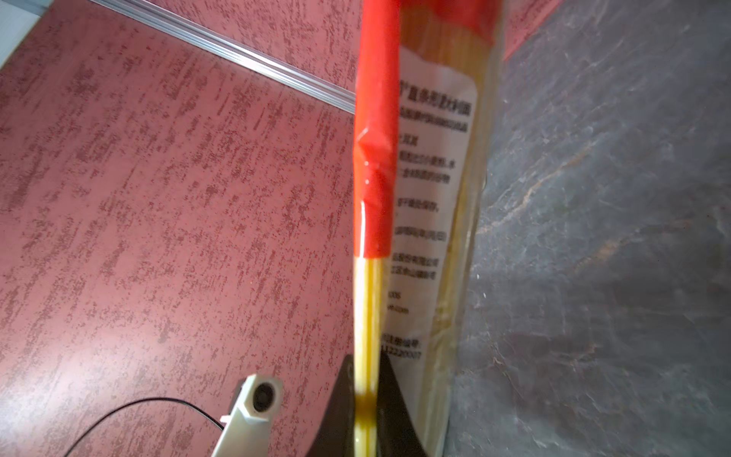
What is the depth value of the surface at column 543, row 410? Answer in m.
0.22 m
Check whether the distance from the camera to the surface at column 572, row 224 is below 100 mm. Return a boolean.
false
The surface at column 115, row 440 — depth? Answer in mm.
460 mm
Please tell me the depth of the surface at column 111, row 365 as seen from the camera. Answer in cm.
48 cm
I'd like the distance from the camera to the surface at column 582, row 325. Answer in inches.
8 in
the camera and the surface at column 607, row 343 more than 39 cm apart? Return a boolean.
false
